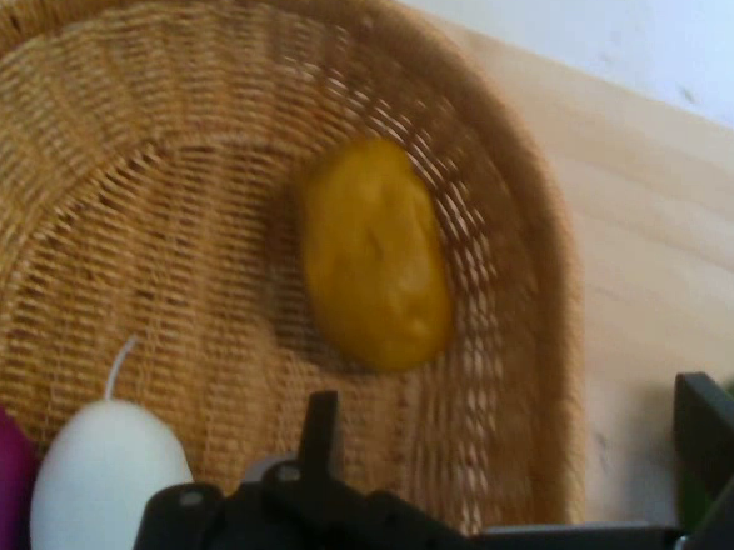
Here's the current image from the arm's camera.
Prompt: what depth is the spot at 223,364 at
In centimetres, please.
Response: Roughly 31.1cm

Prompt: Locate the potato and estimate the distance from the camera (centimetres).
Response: 377,249, 27.6cm

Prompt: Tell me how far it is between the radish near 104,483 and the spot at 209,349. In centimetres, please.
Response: Roughly 7.8cm

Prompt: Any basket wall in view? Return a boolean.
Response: True

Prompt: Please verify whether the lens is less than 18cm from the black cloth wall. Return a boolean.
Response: I don't see the black cloth wall anywhere in the frame.

